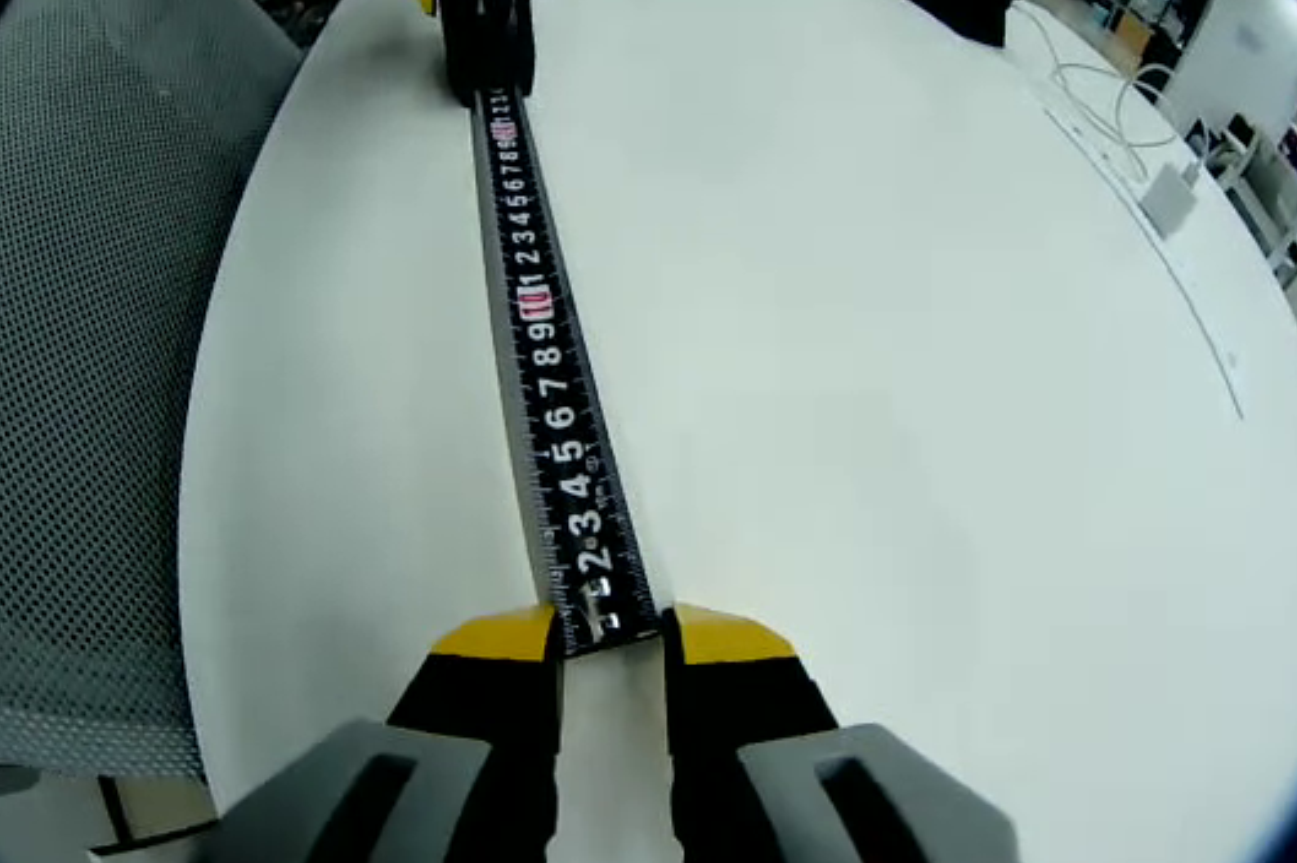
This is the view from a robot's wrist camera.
Question: What depth does the camera see the tape measure at 587,557 at (centimetres)?
Answer: Its depth is about 12.3 cm.

Question: From this photo, how wide is the tape measure at 587,557 (centimetres)?
Answer: Roughly 2.7 cm.

